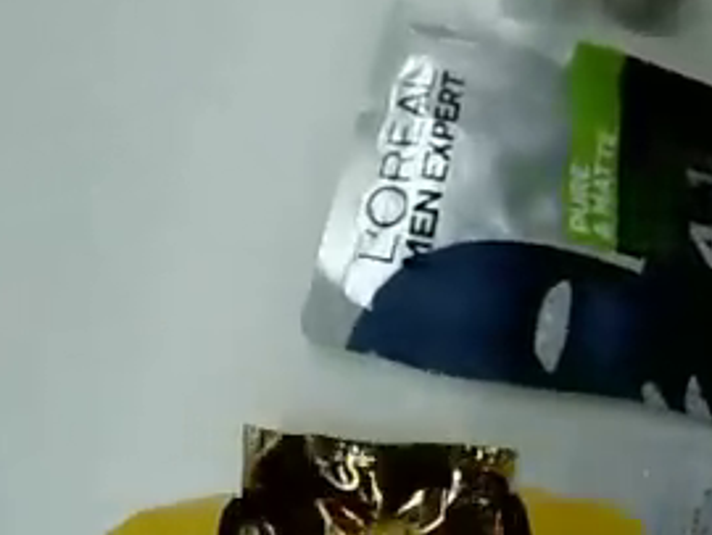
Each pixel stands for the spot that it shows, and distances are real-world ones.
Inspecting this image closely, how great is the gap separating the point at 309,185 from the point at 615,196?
91 mm

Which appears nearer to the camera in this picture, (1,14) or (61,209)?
(61,209)

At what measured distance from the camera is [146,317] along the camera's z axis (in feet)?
0.487

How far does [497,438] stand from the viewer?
13.7 centimetres

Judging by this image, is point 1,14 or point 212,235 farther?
point 1,14

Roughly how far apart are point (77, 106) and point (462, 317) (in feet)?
0.471

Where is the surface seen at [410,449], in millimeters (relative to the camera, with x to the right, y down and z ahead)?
(14, 46, 134)

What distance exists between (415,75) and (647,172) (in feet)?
0.261

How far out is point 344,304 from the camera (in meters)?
0.148

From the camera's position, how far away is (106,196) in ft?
0.522

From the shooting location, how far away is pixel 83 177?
16.1 centimetres

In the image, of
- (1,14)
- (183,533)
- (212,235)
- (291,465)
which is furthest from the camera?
(1,14)

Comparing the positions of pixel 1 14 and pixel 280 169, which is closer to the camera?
pixel 280 169

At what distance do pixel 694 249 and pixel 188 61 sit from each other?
0.174m

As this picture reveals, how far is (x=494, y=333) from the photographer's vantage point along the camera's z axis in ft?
0.470

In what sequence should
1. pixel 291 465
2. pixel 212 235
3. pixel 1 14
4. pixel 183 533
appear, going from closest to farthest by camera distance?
pixel 183 533, pixel 291 465, pixel 212 235, pixel 1 14

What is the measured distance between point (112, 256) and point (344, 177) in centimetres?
7.2

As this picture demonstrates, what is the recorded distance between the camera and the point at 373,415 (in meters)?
0.140

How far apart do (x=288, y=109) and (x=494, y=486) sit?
12.3 centimetres

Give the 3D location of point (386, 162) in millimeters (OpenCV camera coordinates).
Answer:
(9, -30, 159)

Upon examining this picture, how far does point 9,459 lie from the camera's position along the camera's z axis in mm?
136

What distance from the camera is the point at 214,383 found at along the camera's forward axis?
14.3 centimetres

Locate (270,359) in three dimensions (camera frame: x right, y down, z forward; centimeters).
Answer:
(-2.2, 2.4, 14.5)
